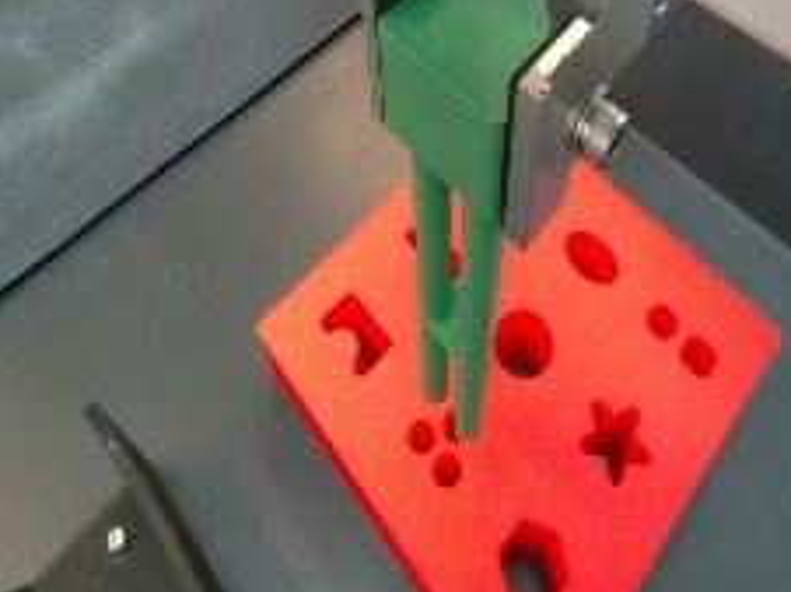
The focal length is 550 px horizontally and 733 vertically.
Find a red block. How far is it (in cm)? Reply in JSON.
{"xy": [624, 366], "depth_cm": 31.7}
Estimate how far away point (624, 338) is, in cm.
32.5
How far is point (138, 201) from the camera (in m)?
0.44
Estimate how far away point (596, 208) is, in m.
0.37
